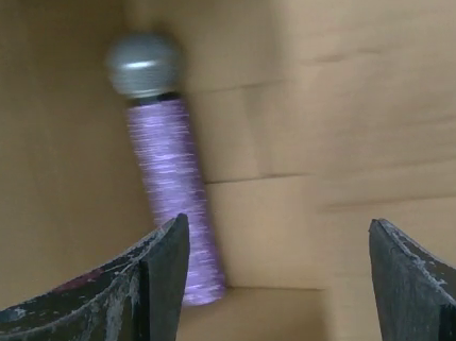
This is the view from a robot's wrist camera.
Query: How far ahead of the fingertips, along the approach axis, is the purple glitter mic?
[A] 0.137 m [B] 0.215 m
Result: [B] 0.215 m
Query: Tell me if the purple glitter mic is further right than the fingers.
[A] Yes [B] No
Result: [B] No
